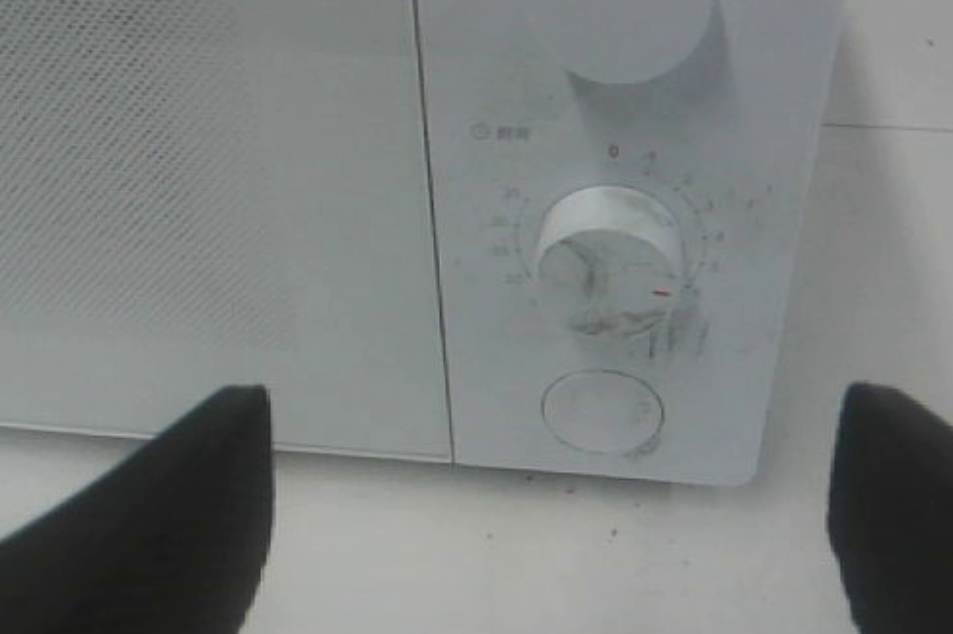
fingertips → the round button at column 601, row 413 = 16.9 centimeters
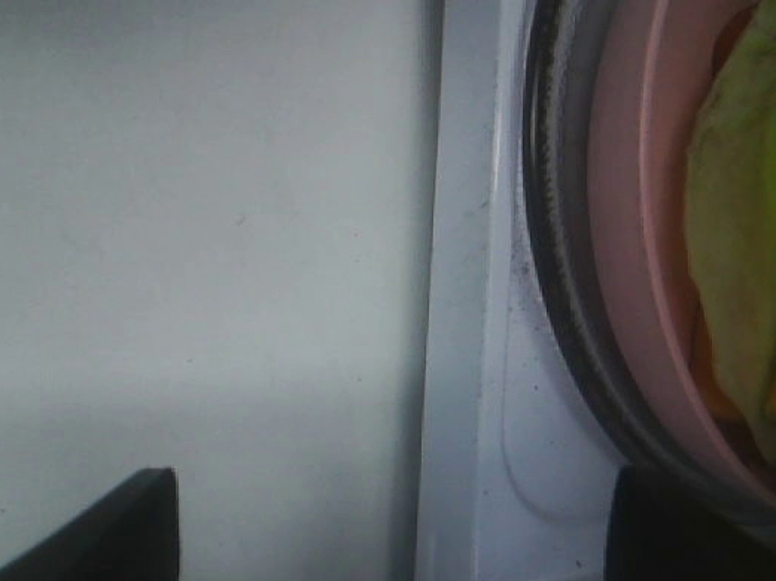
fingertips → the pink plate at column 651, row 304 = 9.5 centimeters
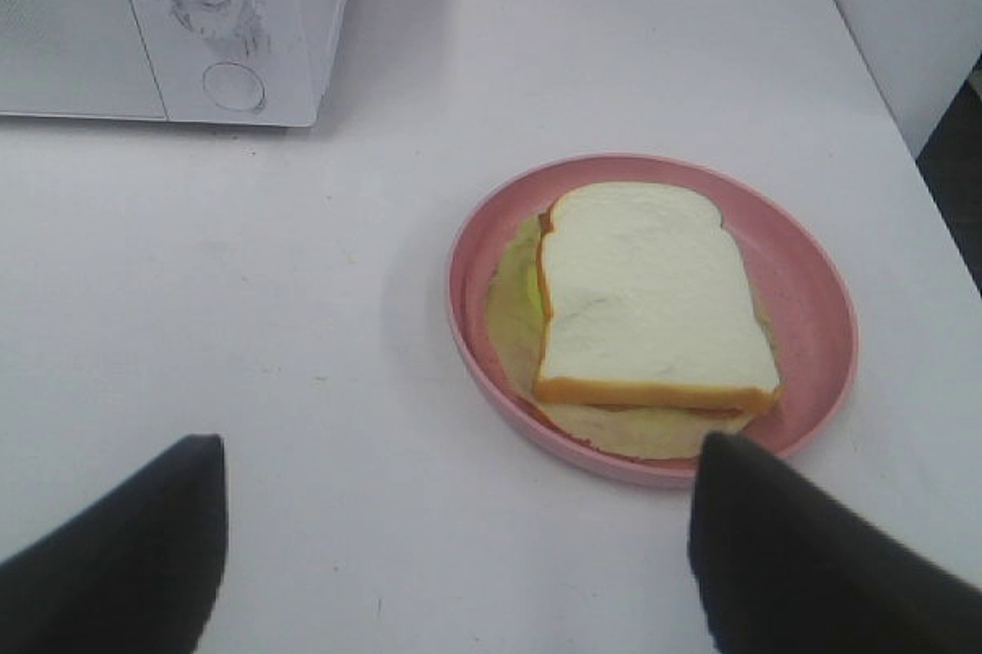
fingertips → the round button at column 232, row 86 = 42.7 centimeters
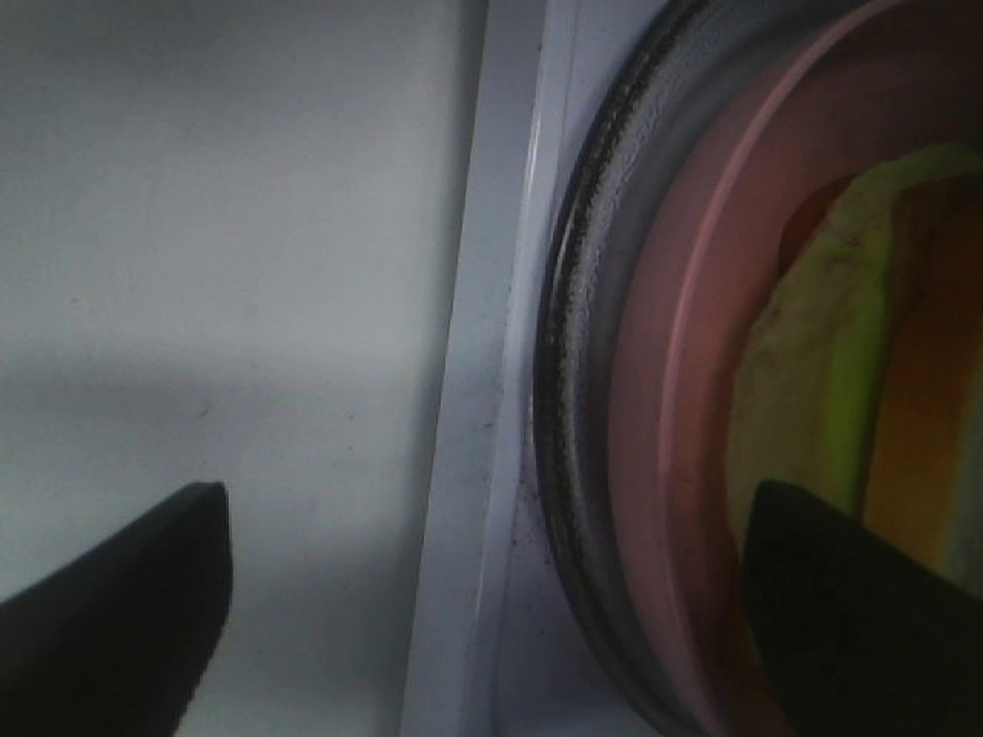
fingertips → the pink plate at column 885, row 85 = 15.8 centimeters
